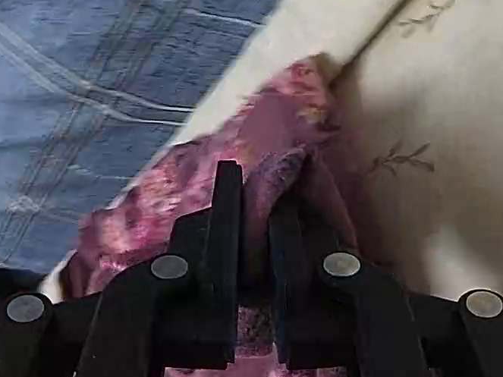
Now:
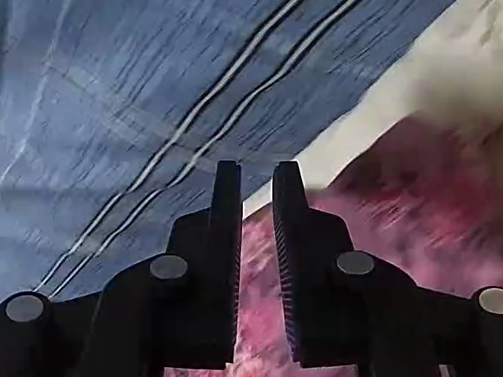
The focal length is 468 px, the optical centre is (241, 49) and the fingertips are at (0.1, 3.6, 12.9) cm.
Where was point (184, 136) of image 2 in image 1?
[96, 87]
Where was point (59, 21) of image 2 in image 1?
out of view
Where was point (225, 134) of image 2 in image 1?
[130, 83]
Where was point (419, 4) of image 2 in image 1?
out of view
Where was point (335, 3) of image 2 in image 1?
out of view
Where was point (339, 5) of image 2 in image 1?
out of view
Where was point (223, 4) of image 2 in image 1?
out of view
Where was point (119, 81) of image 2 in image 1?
[37, 36]
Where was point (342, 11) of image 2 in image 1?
out of view
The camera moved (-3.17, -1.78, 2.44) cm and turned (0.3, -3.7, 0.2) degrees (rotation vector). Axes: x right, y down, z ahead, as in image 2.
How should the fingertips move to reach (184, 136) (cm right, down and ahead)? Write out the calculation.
Same point in image 1: (96, 87)
Lens distortion: too large to triangulate
Depth ≈ 19.6 cm
Right of the camera = (x - centre x) · depth / focal length = (184 - 241) · 19.6 / 468 = -2.4 cm
Down from the camera = (y - centre y) · depth / focal length = (136 - 49) · 19.6 / 468 = 3.6 cm
From the fingertips = (right, down, depth) - fingertips = (-2.4, 3.6, 19.6) - (0.1, 3.6, 12.9) = (-2.5, 0.0, 6.7) cm
Between the fingers? no
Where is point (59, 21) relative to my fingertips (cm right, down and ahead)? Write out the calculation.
Same point in image 1: out of view, so can't triangulate
Depth ≈ 16.7 cm
Right of the camera ≈ -6.9 cm
Down from the camera ≈ -1.0 cm
From the fingertips = (right, down, depth) - fingertips = (-6.9, -1.0, 16.7) - (0.1, 3.6, 12.9) = (-7.0, -4.6, 3.8) cm
Between the fingers? no
